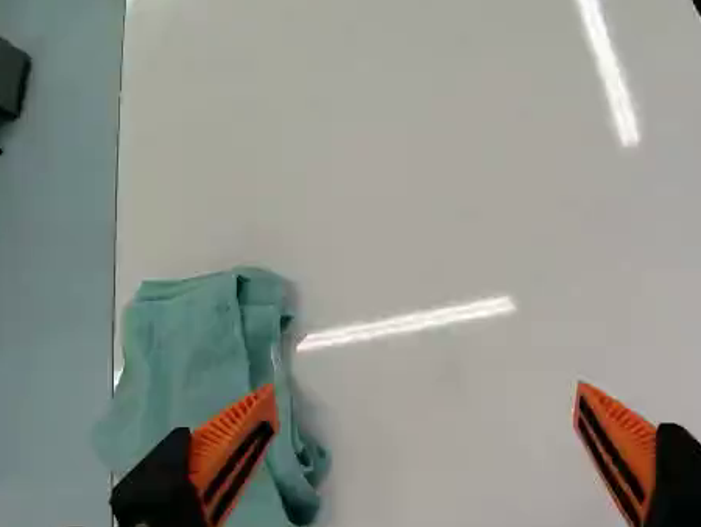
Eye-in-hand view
Query: What is the direct line distance between the white counter at pixel (x=422, y=203) and the green towel at pixel (x=197, y=351), in inches? Round it. Leave out the unit.
Result: 9
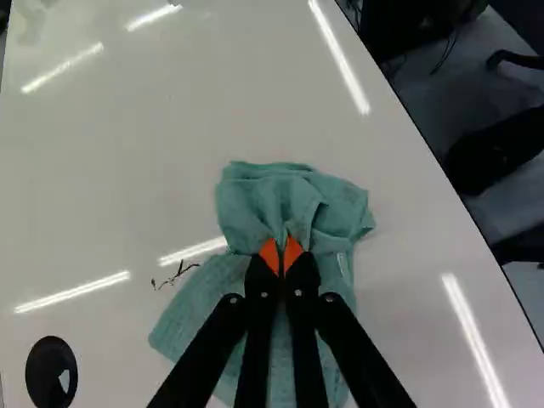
Query: What is the direct line distance between the small pale tag at pixel (x=342, y=264) and the spot at (x=312, y=111), in inches? Round it. Leave out the unit.
Result: 7
